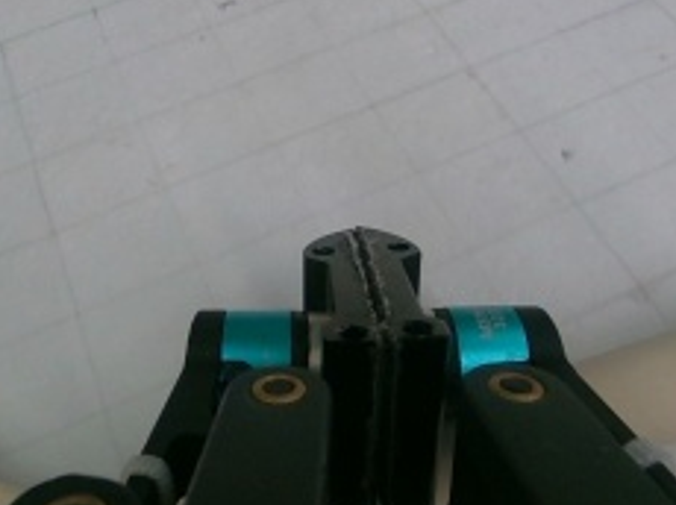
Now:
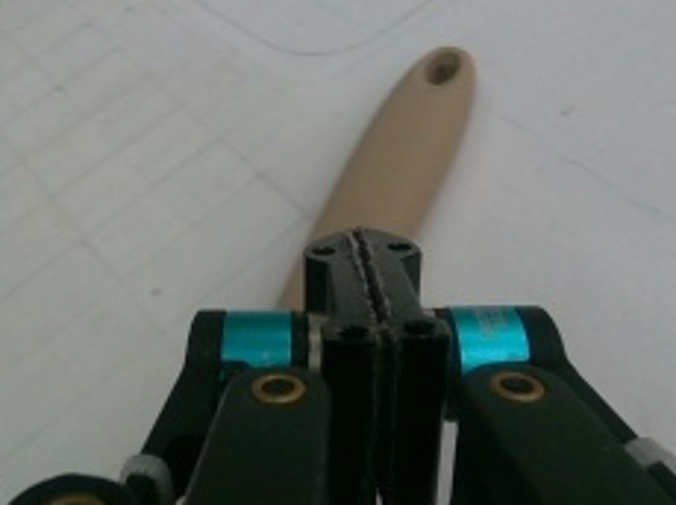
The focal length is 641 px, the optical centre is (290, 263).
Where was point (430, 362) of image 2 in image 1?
on the gripper
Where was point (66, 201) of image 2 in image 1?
[451, 18]
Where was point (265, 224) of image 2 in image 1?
out of view
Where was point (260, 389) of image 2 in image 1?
on the gripper
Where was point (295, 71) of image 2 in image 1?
out of view
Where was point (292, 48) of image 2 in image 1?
out of view
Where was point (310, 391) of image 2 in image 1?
on the gripper
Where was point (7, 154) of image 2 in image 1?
out of view
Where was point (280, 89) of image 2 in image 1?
out of view
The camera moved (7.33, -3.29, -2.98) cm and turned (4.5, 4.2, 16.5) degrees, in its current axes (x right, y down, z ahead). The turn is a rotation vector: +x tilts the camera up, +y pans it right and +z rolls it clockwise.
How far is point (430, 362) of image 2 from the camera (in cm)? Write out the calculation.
In image 1: it moves with the camera, so can't triangulate
Estimated depth ~ 7.5 cm
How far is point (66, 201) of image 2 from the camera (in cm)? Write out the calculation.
In image 1: (451, 18)
Lens distortion: small
Corrected for the turn = (451, 18) rotated by (-4.5, -4.2, -16.5) degrees = (333, 49)
Parallax in x = 333 - 66 = 267 px
Pixels from centre = 333 - 290 = 43 px
Depth = (focal length * move right - pixels from centre * move ahead) / parallax = (641 * 7.33 - 43 * (-2.98)) / 267 = (4698.53 - (-128.14)) / 267 = 4826.67 / 267 = 18.1 cm
